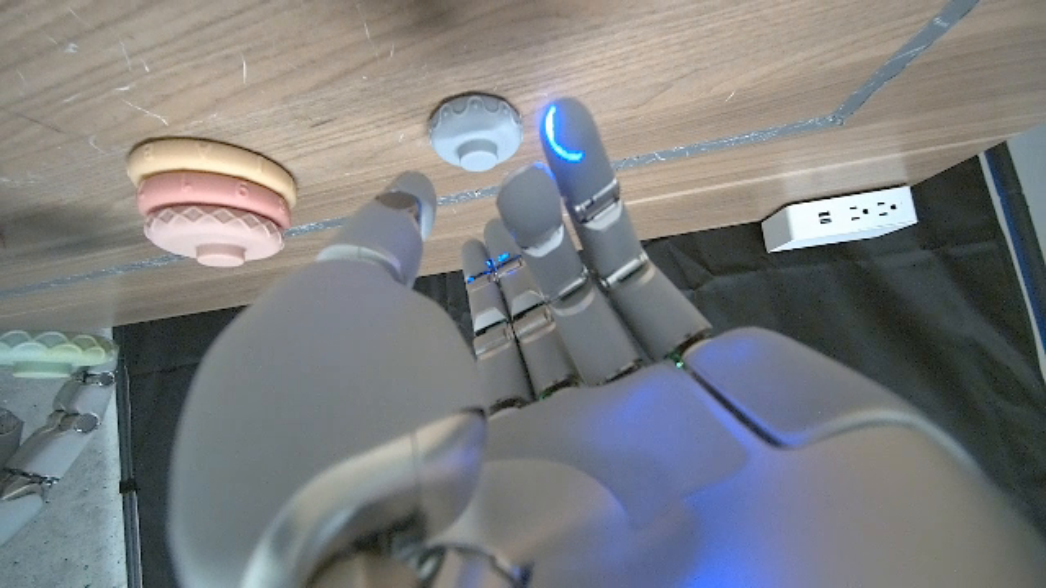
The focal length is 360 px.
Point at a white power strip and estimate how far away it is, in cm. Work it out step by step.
Location: (867, 214)
Edge pixels: (836, 198), (842, 240)
Span in the image = √((842 − 836)² + (240 − 198)²) = 42 px
True span ≈ 5.1 cm
Distance = focal length × true span ÷ span in the image = 360 × 5.1 ÷ 42 = 43.7 cm
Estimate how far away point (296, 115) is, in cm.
21.2
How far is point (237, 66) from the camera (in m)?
0.176
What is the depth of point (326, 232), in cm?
38.9
